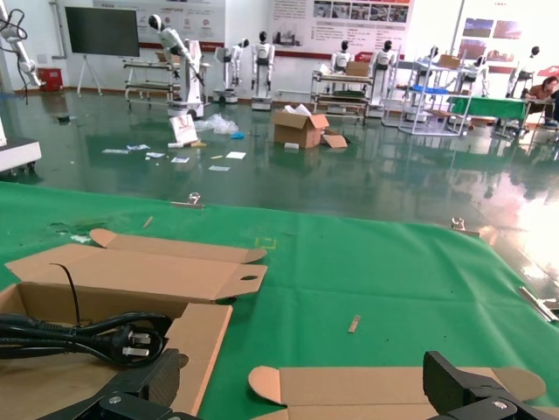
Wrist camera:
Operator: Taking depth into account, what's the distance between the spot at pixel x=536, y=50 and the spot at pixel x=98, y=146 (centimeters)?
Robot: Just about 588.0 cm.
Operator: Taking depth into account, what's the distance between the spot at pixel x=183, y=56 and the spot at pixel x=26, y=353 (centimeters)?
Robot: Just about 531.4 cm.
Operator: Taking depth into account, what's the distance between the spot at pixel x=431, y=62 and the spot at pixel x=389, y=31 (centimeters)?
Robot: Just about 101.9 cm.
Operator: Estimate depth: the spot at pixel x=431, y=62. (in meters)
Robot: Depth: 4.707 m.
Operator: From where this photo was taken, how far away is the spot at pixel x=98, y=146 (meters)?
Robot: Around 3.694 m.
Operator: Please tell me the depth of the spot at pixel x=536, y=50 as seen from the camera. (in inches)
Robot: Roughly 186.9 in.
